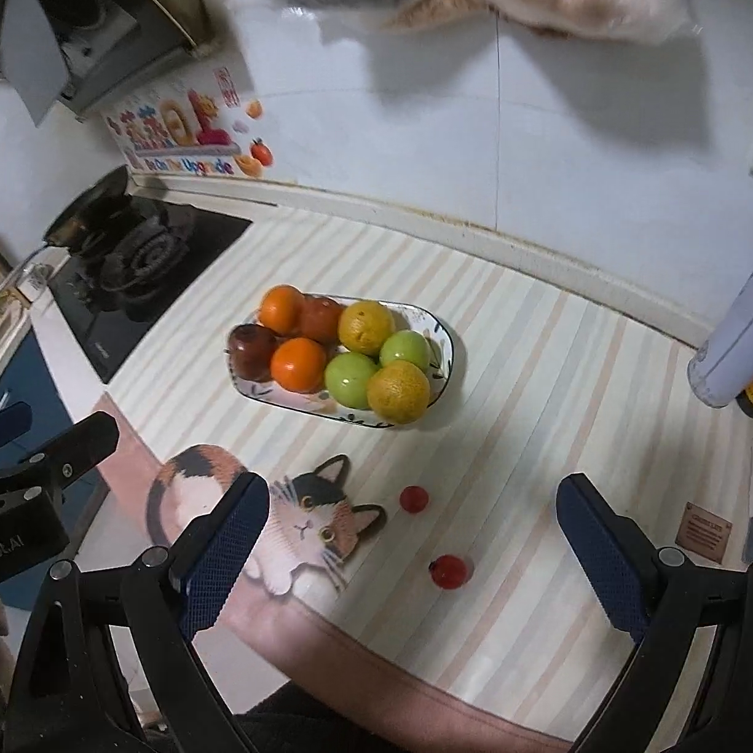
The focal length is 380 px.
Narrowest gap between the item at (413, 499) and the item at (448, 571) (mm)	50 mm
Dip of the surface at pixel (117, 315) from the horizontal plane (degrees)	1 deg
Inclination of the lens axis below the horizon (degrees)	58 deg
